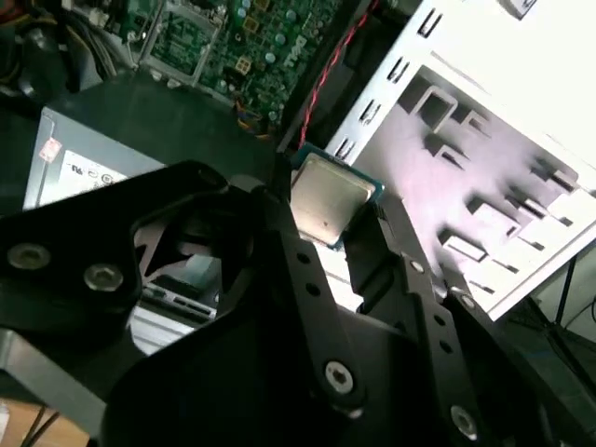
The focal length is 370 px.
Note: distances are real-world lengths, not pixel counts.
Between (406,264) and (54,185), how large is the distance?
209 millimetres

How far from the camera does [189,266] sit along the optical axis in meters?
0.249

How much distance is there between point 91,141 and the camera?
7.99 inches

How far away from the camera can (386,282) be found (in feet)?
0.400

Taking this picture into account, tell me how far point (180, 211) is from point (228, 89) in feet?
0.834

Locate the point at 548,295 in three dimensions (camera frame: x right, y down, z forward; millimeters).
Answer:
(960, 283, 1389)

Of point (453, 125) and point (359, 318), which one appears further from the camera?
point (453, 125)

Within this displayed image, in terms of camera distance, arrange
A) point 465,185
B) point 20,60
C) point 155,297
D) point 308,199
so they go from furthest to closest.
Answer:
1. point 465,185
2. point 20,60
3. point 155,297
4. point 308,199

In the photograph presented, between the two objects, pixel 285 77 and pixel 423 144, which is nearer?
pixel 285 77

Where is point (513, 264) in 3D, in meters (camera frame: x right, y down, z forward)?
(0.264, 0.053, 0.445)

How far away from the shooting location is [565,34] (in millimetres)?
309

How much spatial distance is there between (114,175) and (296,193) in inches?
5.06

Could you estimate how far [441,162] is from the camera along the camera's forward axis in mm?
368

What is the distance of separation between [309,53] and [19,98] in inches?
10.67

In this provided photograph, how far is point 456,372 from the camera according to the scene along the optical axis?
7.8 centimetres

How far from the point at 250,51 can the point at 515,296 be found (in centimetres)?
43.2

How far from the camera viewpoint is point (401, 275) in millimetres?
114

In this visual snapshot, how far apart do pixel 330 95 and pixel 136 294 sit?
14.9 cm

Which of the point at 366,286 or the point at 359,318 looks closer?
the point at 359,318

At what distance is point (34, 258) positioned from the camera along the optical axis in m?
0.063

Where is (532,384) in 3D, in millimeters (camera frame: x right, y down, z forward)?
(58, 40, 89)

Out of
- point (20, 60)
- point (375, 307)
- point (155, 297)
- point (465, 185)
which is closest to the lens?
point (375, 307)

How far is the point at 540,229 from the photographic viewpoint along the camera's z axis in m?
0.417
